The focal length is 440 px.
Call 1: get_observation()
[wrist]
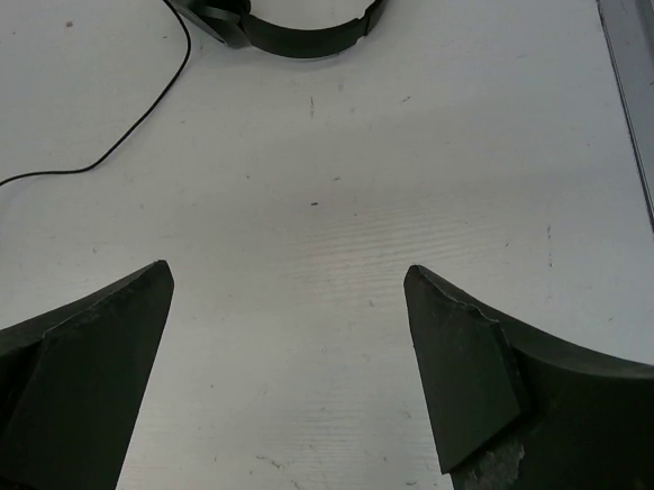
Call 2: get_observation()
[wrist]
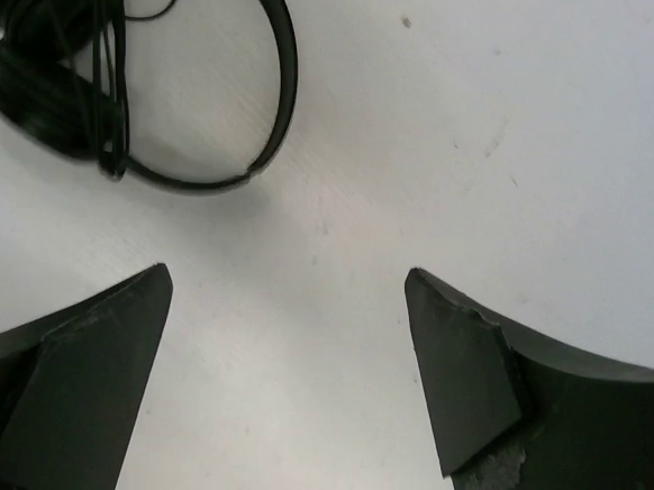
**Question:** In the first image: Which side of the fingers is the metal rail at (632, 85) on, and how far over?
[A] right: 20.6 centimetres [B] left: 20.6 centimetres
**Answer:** A

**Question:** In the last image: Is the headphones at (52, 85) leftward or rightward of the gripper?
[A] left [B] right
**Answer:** A

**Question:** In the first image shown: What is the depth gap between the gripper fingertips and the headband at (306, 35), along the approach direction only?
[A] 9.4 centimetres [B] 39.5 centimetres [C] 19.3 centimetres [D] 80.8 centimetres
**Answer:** C

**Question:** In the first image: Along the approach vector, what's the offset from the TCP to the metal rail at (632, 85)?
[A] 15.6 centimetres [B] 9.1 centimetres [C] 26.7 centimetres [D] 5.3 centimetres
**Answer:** A

